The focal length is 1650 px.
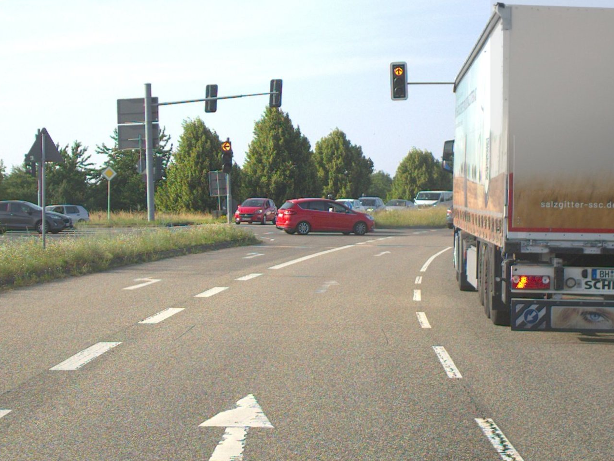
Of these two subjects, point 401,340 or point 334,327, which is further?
point 334,327

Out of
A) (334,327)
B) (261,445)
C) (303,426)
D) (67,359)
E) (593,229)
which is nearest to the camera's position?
(261,445)

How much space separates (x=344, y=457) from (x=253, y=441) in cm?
78

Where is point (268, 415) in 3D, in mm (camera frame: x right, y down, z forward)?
(-280, 1345, 12098)

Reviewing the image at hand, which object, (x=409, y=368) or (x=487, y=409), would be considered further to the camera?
(x=409, y=368)

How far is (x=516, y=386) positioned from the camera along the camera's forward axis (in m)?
14.2

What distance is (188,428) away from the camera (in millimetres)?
11259

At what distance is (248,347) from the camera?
58.4ft

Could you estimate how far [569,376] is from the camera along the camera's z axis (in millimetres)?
15395

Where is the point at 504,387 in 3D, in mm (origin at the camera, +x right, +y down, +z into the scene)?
(1686, 1331, 14216)

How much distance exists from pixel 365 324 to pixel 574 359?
4590 millimetres

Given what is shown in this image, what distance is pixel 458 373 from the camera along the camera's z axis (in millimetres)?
15161

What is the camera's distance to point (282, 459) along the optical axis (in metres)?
9.97

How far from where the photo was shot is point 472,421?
11935 millimetres

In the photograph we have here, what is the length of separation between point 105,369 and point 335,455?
16.9ft

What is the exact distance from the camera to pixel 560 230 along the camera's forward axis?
18.2m

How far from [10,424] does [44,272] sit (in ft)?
64.3

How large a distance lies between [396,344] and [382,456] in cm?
806

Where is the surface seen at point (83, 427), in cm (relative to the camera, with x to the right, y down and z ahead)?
(-153, 134, 1127)

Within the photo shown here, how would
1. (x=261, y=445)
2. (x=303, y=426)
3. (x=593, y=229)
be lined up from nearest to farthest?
(x=261, y=445) → (x=303, y=426) → (x=593, y=229)

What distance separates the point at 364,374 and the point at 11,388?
3.32m

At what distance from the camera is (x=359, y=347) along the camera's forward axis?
18045 mm
